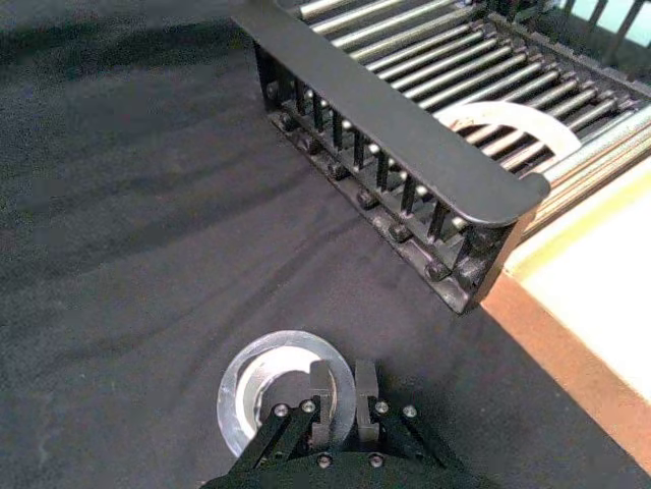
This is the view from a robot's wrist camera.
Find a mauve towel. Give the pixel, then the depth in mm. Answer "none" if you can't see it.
none
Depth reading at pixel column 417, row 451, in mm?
138 millimeters.
